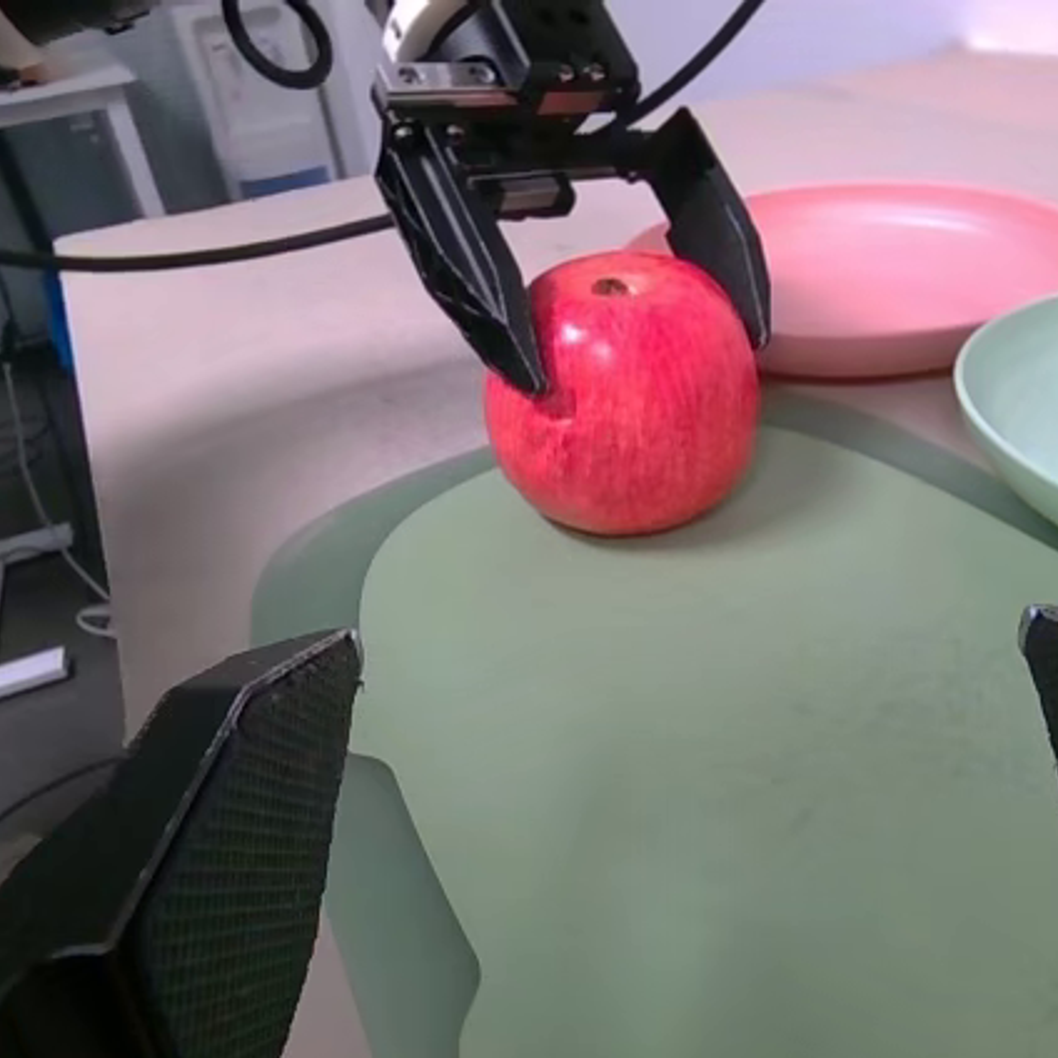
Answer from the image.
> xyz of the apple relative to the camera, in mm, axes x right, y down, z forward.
(10, -38, 247)
